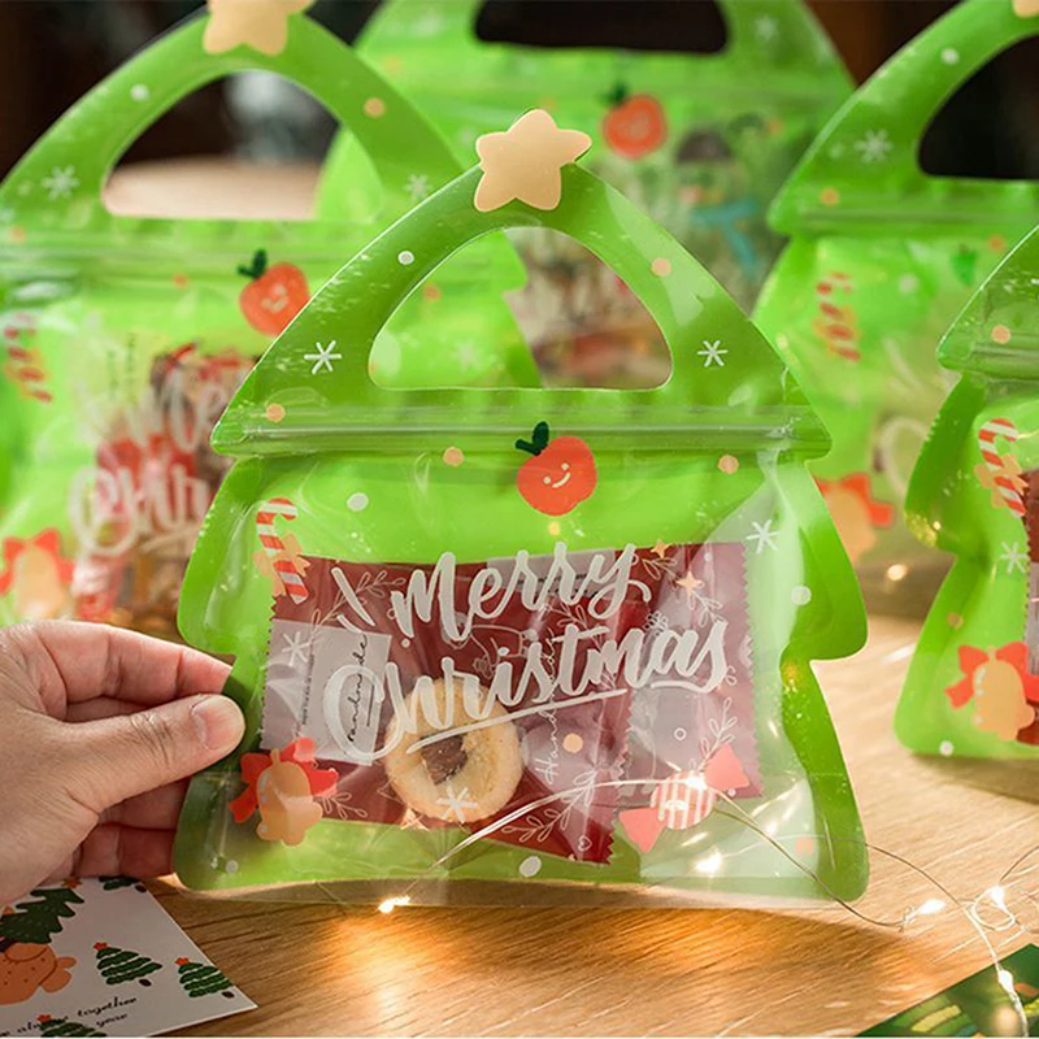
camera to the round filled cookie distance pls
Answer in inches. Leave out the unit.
30.1
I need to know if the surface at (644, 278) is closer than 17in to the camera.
No
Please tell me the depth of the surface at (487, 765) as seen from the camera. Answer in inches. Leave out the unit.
30.1
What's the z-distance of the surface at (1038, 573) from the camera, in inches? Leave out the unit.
32.1
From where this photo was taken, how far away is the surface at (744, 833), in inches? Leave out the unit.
30.0
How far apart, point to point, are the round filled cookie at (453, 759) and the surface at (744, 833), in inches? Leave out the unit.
3.7
